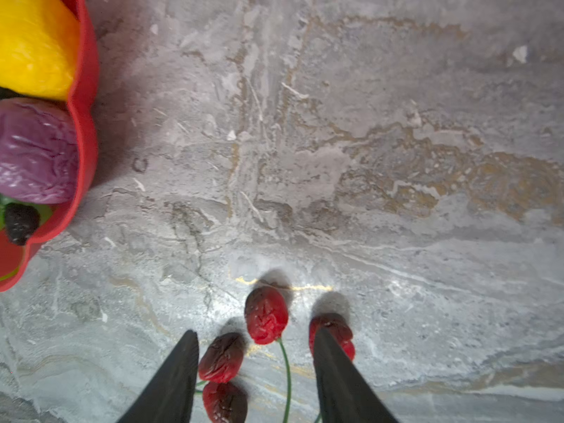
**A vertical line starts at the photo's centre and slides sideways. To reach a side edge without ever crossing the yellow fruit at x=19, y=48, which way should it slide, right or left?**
right

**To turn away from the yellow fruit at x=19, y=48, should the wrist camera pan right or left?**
right

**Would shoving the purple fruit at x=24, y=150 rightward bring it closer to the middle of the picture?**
yes

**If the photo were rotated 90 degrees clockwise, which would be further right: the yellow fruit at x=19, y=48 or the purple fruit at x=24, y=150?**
the yellow fruit

